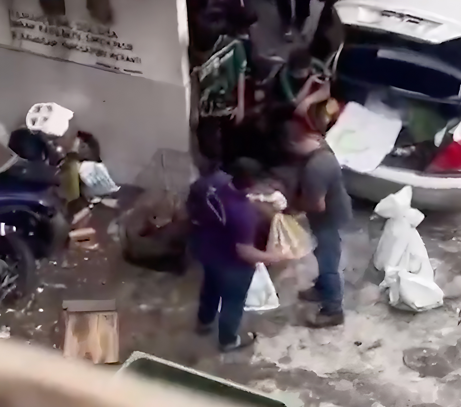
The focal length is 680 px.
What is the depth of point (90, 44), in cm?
517.6
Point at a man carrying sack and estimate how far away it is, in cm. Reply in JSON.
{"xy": [320, 212], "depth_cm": 502.4}
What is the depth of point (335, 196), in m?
4.97
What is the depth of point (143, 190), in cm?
534.3
